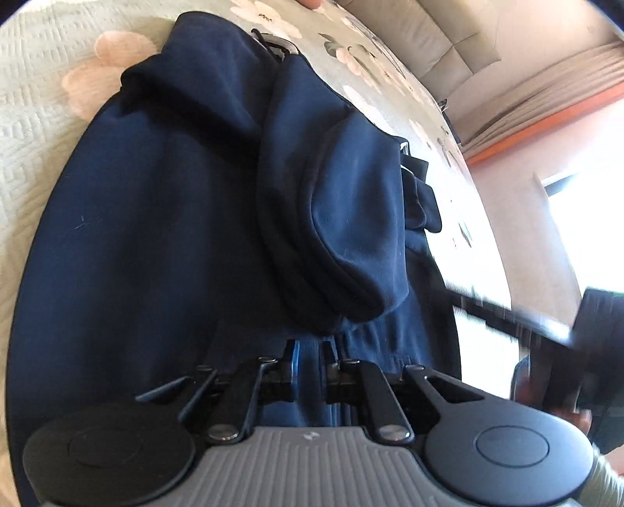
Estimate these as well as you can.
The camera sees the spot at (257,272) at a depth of 21.1 cm.
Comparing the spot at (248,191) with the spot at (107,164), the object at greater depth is the spot at (248,191).
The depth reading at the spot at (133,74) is 14.4 cm.
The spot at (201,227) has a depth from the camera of 19.2 cm.
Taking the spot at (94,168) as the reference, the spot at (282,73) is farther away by 12.6 cm.
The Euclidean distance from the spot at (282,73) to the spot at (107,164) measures 22.1 cm.
